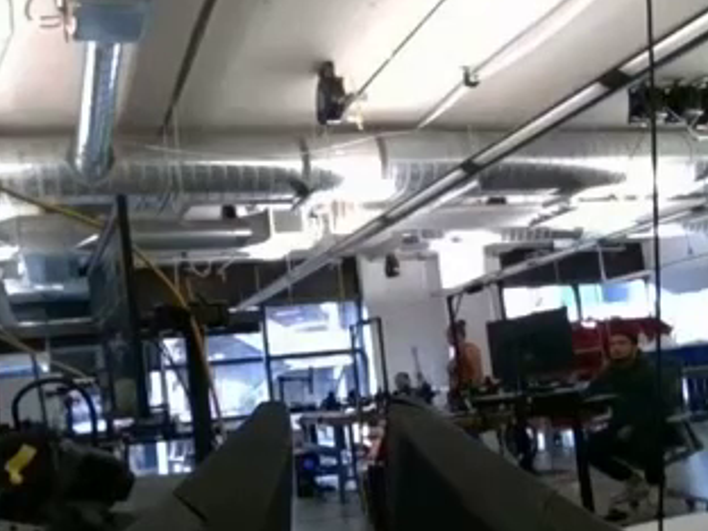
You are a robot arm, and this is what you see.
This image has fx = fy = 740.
**Which object lies further away from the lens, the spot at [504, 209] or the spot at [430, 48]? Answer in a sentence.**
I think the spot at [504, 209].

**Range to the spot at [457, 1]? Answer in a sentence.**
The spot at [457, 1] sits about 351 cm away.

**Which is more close to camera, the spot at [675, 221] or the spot at [1, 221]? Answer in a sentence.**
That would be the spot at [1, 221].

**Which sits further from the lens, the spot at [536, 518] or the spot at [321, 312]? Tell me briefly.**
The spot at [321, 312], I'd say.

**Can you measure the spot at [675, 221] to the spot at [430, 48]? Answer in a sentence.**
The distance is about 260 cm.

